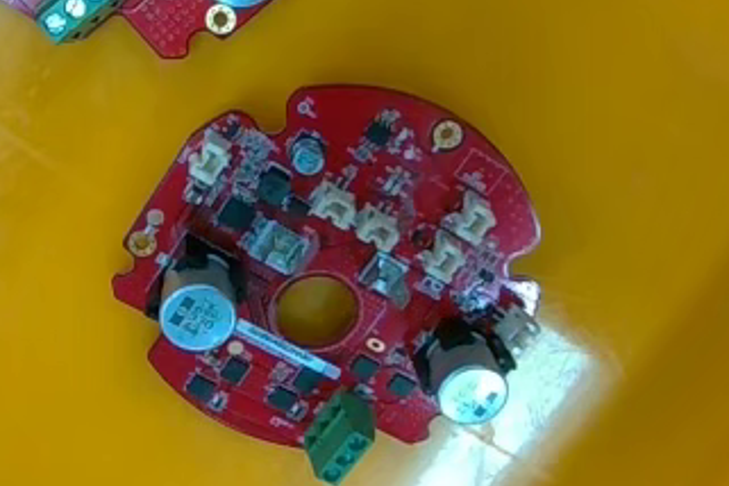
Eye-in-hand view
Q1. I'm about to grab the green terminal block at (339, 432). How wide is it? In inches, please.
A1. Probably around 0.8 inches.

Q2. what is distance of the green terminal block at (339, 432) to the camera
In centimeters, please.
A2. 20.2 centimeters.

